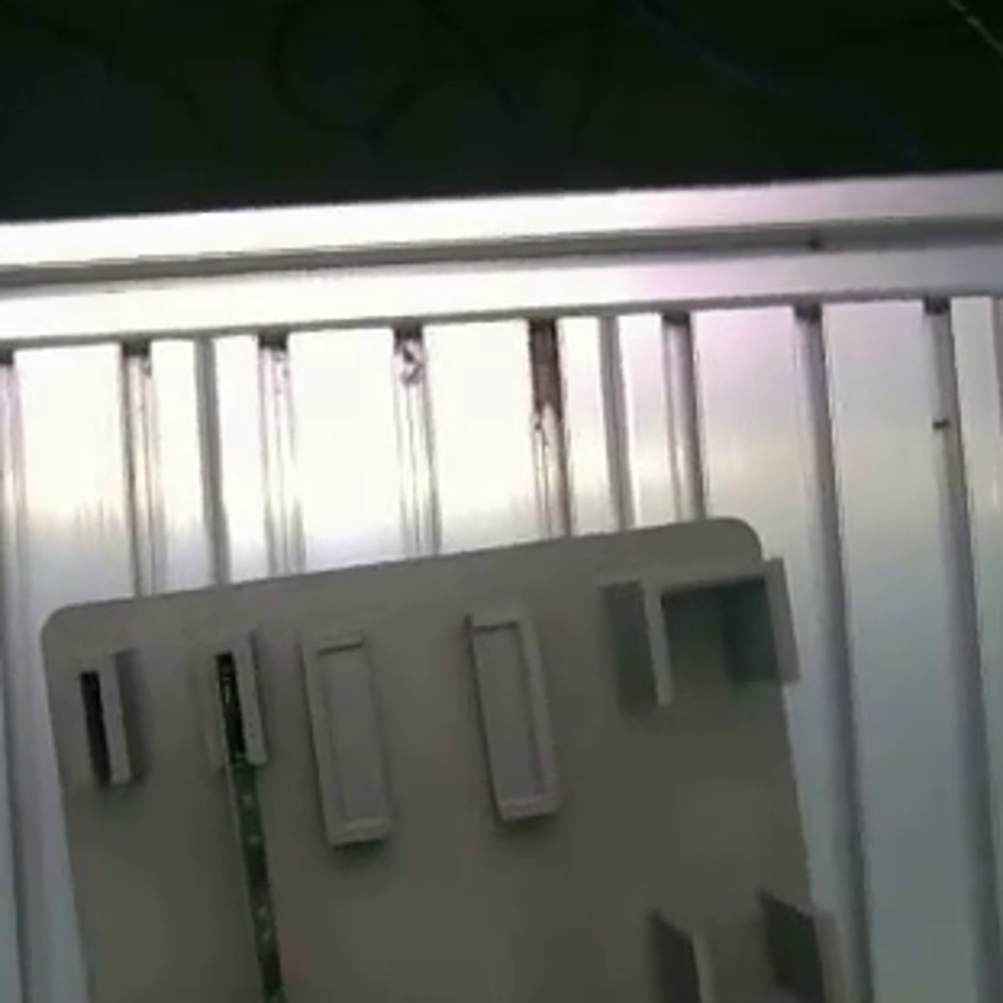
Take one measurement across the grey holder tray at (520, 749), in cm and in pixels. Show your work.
True span ≈ 20.4 cm
Edge pixels: (85, 945), (802, 849)
Apparent span = √((802 - 85)² + (945 - 849)²) = 723 px
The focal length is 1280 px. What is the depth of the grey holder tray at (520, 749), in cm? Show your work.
Depth = focal length · true span / apparent span = 1280 · 20.4 / 723 = 36.1 cm
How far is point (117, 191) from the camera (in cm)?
117.2
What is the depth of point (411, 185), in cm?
118.0
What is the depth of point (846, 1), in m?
1.205
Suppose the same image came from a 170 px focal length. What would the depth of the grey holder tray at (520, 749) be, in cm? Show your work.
Depth = focal length · true span / apparent span = 170 · 20.4 / 723 = 4.8 cm
